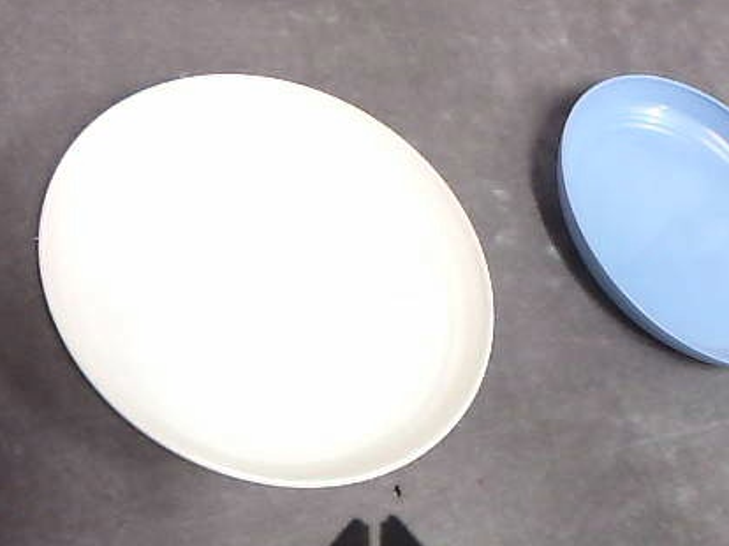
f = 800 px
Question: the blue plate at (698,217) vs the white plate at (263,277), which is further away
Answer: blue plate

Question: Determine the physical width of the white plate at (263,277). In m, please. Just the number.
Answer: 0.203

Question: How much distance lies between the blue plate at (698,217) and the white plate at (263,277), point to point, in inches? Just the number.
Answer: 11.8

